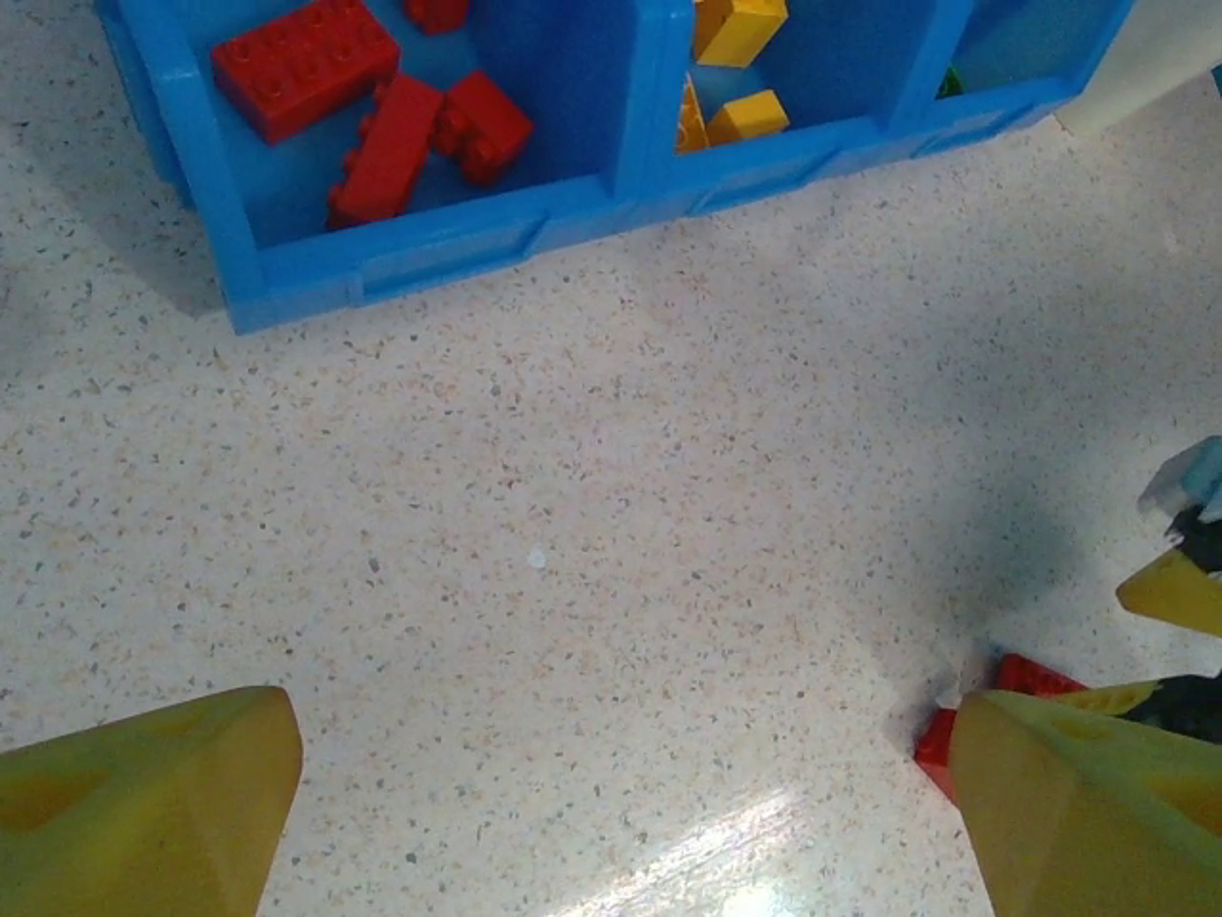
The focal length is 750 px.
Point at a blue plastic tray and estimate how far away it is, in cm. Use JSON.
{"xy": [596, 67], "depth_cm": 25.8}
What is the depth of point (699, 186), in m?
0.302
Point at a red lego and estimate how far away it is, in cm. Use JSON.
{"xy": [384, 167], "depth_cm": 27.7}
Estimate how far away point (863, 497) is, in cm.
37.2
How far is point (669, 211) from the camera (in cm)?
31.8
